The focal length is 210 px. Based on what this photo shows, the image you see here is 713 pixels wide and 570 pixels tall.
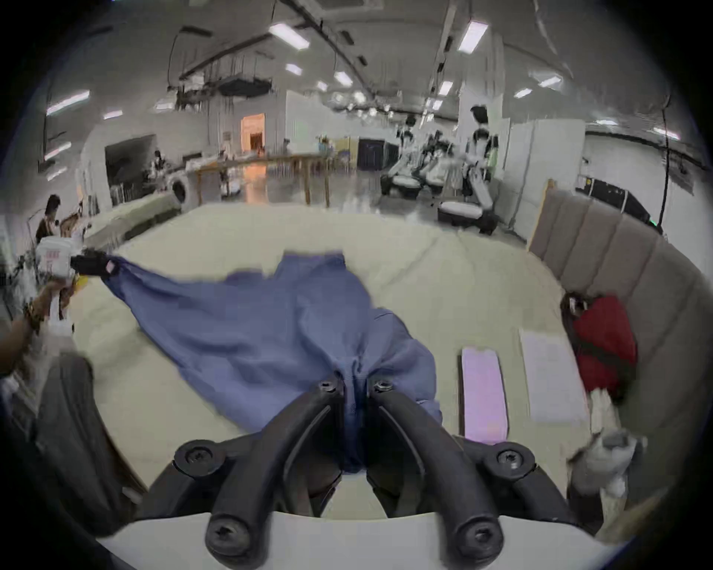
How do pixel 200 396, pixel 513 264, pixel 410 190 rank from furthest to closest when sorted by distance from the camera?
pixel 410 190, pixel 513 264, pixel 200 396

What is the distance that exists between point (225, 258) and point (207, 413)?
47.2 centimetres

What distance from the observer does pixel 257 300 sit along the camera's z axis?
1.239ft

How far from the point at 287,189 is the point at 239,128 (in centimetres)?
461.1

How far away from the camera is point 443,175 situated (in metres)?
4.03

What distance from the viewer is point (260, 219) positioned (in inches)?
33.79

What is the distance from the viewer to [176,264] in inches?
20.22

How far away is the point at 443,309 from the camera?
423 mm

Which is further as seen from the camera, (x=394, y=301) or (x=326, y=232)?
(x=326, y=232)

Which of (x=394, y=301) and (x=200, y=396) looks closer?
(x=200, y=396)

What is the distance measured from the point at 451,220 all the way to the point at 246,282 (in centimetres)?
221.8

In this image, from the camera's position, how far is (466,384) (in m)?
0.27

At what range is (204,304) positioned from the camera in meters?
0.35

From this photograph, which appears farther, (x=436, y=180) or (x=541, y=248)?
(x=436, y=180)

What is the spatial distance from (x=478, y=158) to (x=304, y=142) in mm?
1733

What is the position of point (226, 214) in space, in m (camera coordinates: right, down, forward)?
(-0.712, -0.388, 0.969)

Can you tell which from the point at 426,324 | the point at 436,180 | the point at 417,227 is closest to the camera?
the point at 426,324

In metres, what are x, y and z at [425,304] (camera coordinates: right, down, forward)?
(0.146, 0.041, 0.434)

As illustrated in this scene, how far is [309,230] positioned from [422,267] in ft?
1.42

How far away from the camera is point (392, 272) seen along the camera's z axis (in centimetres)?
52.9

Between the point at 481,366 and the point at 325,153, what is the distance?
2.05 meters

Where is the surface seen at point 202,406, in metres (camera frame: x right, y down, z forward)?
(-0.216, 0.171, 0.211)

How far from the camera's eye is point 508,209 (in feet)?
8.47
